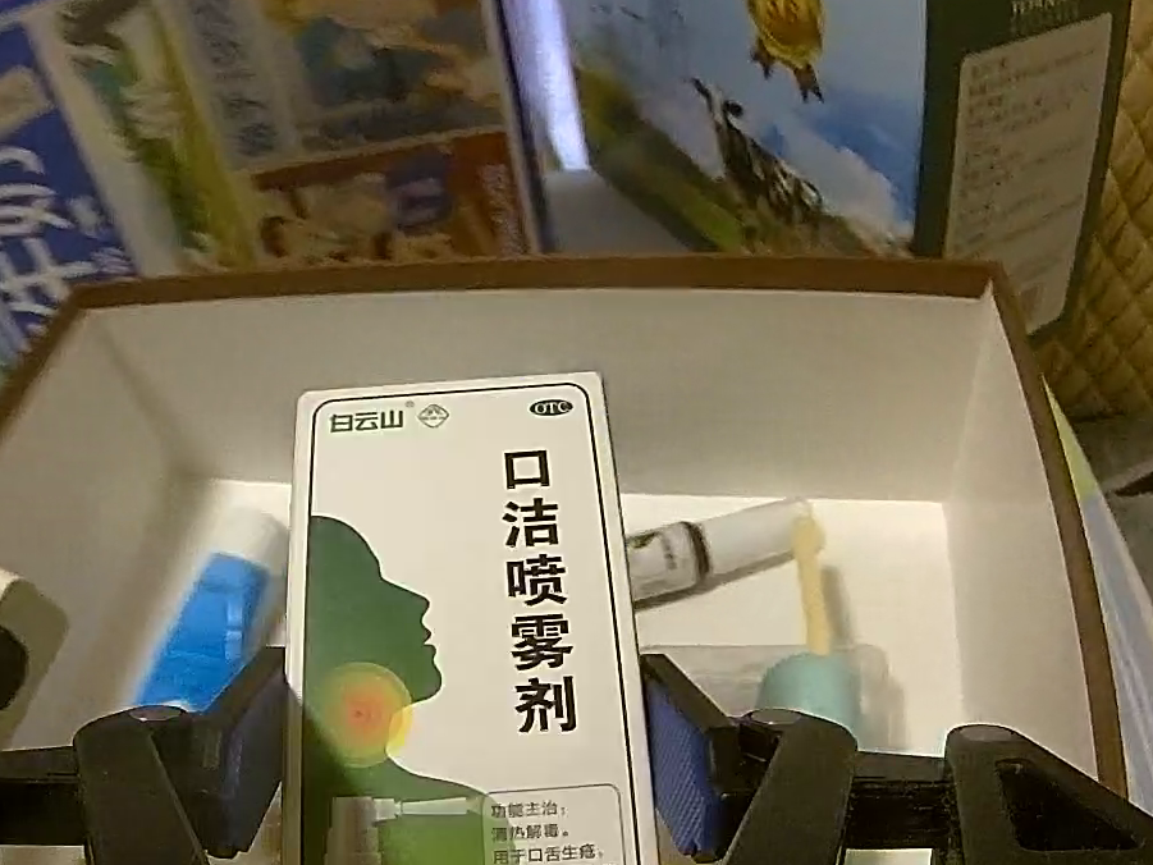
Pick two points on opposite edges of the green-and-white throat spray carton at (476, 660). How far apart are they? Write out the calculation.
Real size ~ 4.9 cm
Edges: (287, 660), (637, 660)
Size in the image = 637 - 287 = 350 px
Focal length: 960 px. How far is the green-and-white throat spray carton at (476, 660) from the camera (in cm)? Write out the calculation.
Distance from the camera = focal length * real size / size in the image = 960 * 4.9 / 350 = 13.4 cm
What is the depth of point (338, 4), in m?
0.33
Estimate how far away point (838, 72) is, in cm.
29.8
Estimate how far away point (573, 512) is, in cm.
14.1
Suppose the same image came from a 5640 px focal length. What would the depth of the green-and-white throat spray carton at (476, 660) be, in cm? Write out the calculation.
Distance from the camera = focal length * real size / size in the image = 5640 * 4.9 / 350 = 79.0 cm
